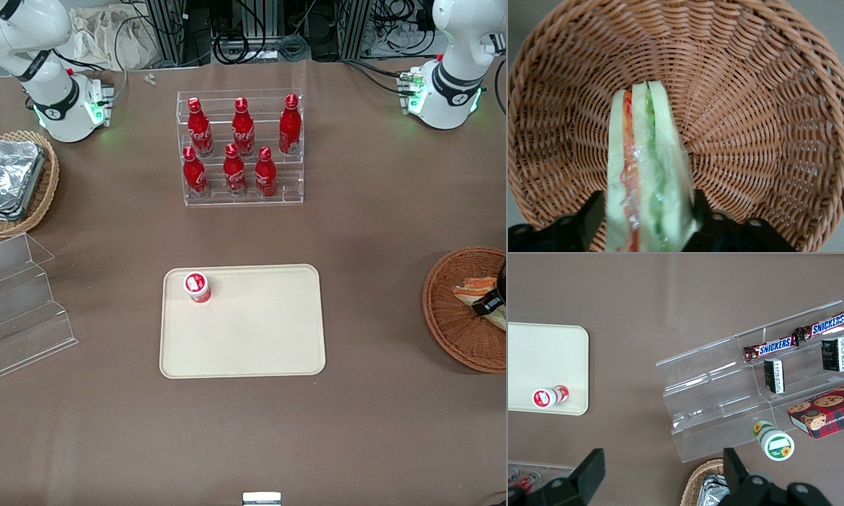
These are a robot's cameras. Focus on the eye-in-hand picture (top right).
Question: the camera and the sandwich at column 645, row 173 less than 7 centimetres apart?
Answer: no

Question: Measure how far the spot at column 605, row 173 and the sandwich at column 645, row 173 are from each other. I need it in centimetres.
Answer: 9.3 centimetres

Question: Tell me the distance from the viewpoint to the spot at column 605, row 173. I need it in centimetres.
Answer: 21.7 centimetres

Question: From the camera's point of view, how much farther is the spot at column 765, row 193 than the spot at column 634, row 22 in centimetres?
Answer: 4.6 centimetres

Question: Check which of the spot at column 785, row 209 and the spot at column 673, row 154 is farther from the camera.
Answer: the spot at column 785, row 209

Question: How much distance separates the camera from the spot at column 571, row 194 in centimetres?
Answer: 21.9 centimetres

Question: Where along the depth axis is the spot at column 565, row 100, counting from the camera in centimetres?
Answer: 19.6 centimetres

